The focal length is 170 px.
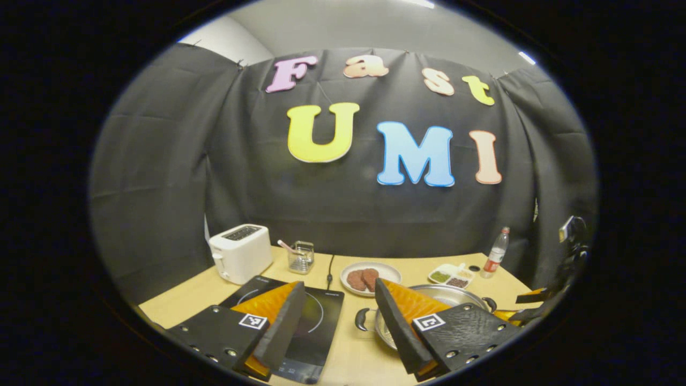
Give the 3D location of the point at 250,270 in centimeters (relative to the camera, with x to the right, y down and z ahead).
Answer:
(-32.2, 29.6, 48.1)

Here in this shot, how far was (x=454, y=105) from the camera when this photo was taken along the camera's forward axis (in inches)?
26.21

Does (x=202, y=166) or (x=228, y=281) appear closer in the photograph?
(x=228, y=281)

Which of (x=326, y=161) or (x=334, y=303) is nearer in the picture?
(x=334, y=303)

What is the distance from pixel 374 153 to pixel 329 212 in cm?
36.4

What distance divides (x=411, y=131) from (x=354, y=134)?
0.270m

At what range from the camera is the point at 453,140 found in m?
0.678

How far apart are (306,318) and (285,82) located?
1223mm

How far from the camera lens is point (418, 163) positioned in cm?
70.6

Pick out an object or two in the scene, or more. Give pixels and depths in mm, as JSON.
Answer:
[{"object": "cooktop", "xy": [322, 321], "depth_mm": 296}, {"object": "pot", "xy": [450, 293], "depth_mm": 321}]

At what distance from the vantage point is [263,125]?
77.2 centimetres

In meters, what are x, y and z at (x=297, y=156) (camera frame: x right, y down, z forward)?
(-0.210, -0.204, 0.757)

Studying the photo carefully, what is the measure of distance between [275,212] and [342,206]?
13.34 inches

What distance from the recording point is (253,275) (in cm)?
49.2

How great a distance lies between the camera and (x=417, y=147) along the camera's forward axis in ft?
2.317

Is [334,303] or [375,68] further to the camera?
[375,68]

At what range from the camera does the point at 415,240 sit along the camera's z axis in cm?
72.9

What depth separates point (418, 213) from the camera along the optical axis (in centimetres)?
72.0
